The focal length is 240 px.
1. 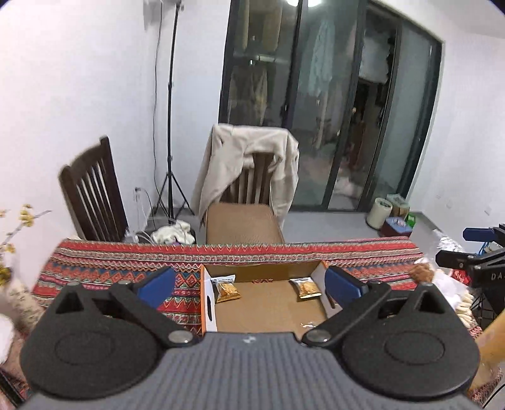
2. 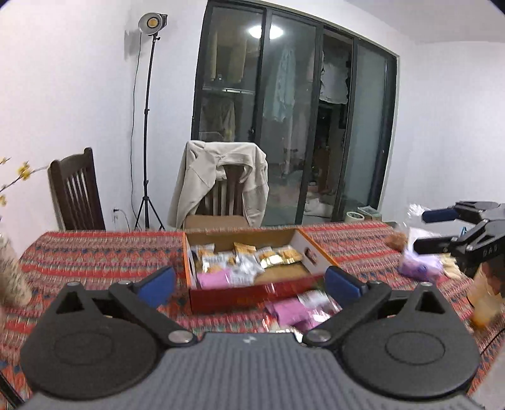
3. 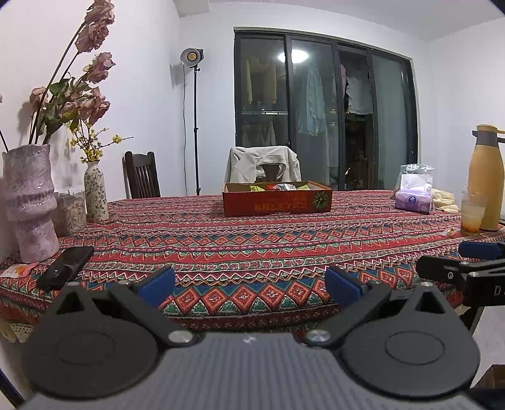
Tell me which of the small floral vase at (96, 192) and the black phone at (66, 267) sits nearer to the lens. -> the black phone
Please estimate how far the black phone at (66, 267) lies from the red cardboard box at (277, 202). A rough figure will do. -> 2 feet
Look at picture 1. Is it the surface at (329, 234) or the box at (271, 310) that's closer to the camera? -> the box at (271, 310)
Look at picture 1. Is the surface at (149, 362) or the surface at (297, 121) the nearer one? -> the surface at (149, 362)
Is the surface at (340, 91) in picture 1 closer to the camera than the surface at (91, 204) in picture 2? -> nope
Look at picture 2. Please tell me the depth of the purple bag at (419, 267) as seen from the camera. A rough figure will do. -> 2 feet
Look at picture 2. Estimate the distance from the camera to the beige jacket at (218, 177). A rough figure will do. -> 4 feet
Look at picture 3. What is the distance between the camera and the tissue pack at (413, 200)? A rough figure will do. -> 2 feet
